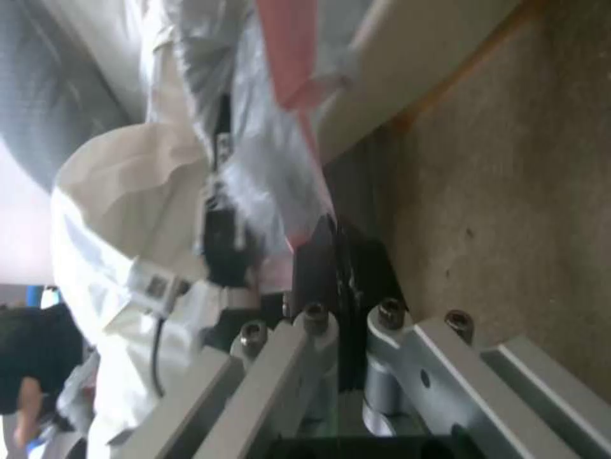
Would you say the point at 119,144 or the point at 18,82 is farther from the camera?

The point at 18,82

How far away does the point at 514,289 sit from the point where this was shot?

47.6 cm

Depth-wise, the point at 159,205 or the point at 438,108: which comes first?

The point at 159,205

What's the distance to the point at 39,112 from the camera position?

55.8 cm

